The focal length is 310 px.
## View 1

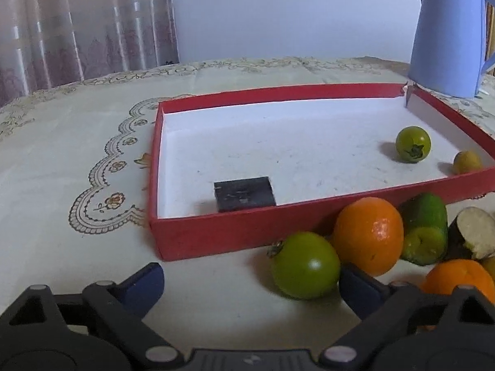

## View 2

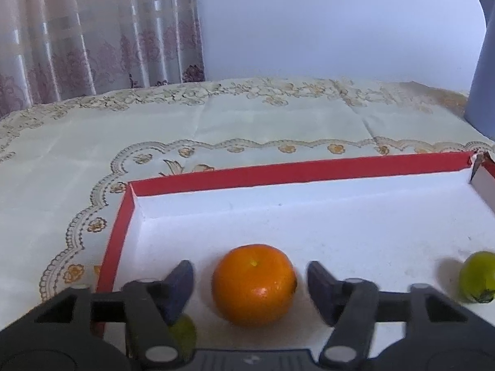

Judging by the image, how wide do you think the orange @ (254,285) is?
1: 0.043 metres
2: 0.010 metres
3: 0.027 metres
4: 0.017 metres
1: 0.043 metres
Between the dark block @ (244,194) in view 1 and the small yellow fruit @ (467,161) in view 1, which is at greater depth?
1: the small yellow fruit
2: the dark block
1: the small yellow fruit
